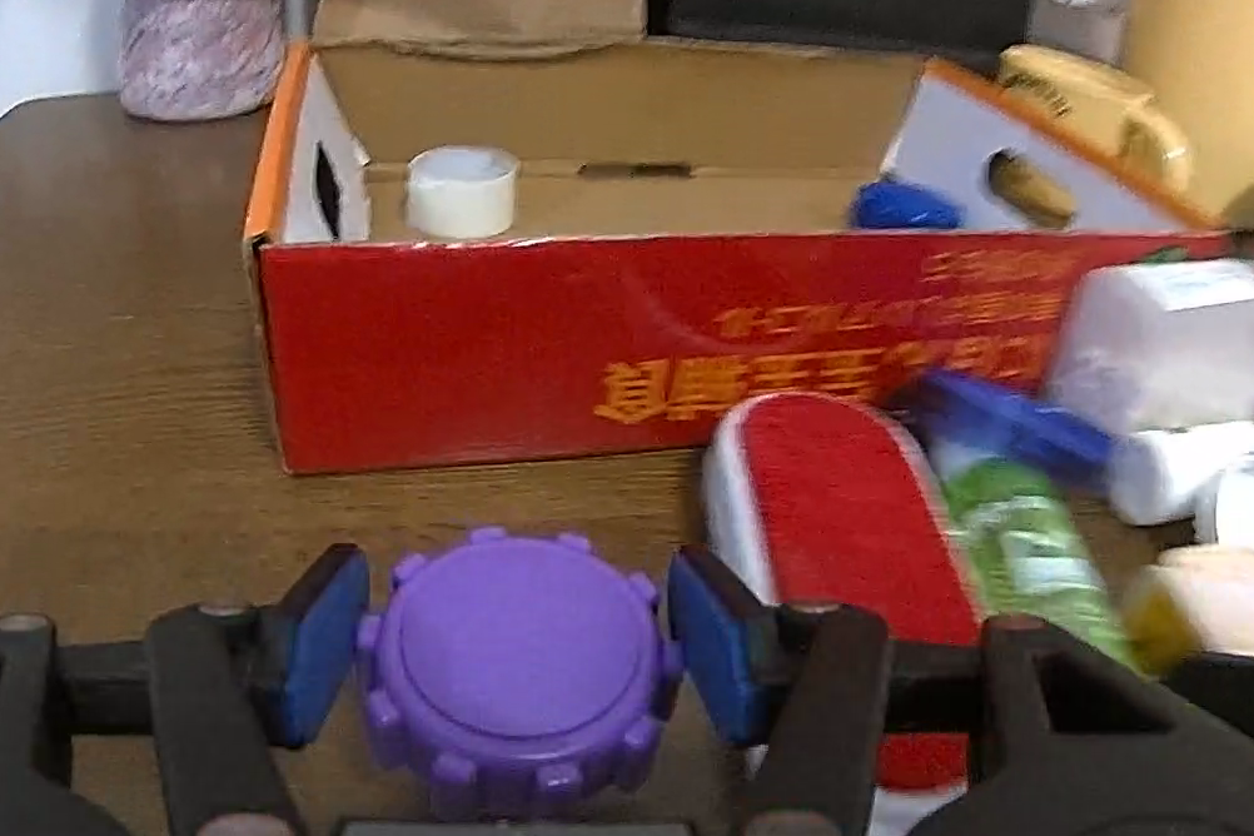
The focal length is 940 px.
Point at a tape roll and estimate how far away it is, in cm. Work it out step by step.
Location: (463, 192)
Edges: (406, 192), (516, 196)
Size in the image = sqrt((516 - 406)**2 + (196 - 192)**2) = 110 px
Physical size ~ 4.5 cm
Depth = focal length * physical size / size in the image = 940 * 4.5 / 110 = 38.5 cm
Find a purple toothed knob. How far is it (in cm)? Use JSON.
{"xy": [521, 680], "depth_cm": 12.3}
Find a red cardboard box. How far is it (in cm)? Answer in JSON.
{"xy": [528, 327], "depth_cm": 23.2}
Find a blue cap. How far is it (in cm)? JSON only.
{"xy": [904, 204], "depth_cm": 40.2}
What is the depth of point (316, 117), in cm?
34.9
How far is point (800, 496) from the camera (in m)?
0.205
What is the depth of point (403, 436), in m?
0.245
